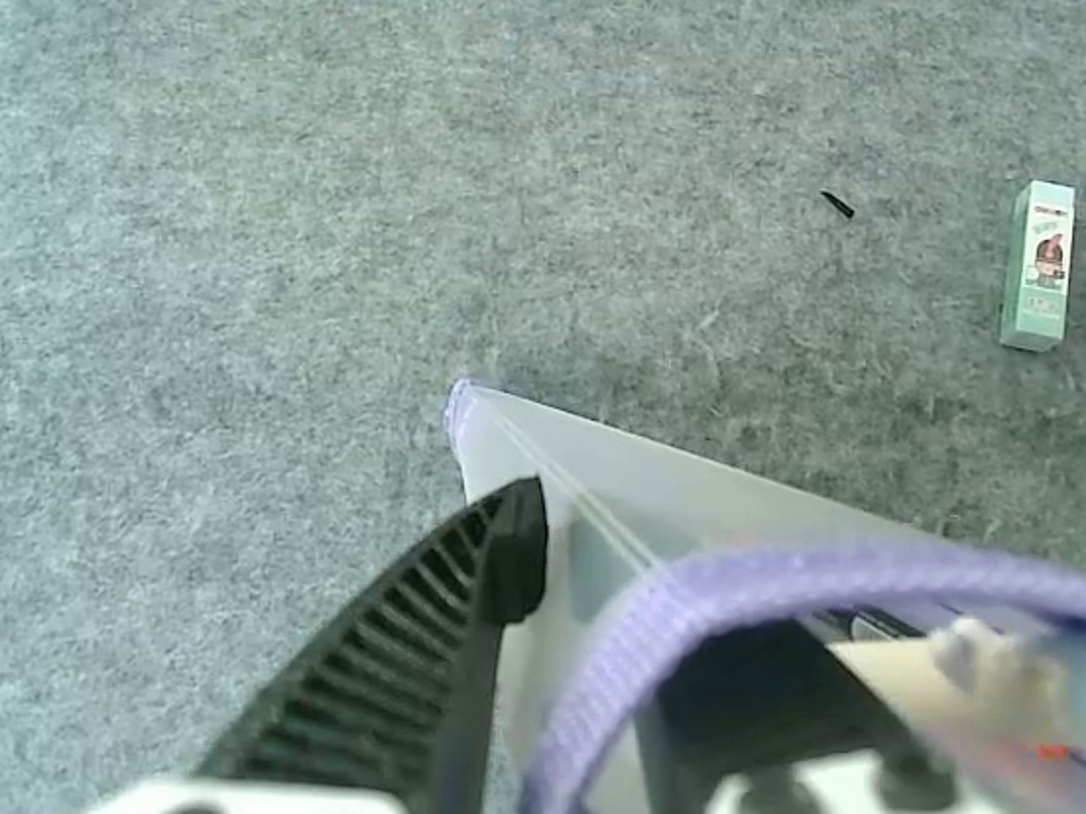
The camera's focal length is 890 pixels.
### How wide must the gripper open to fit around the glue stick? Use inches. Leave out the unit.
0.7

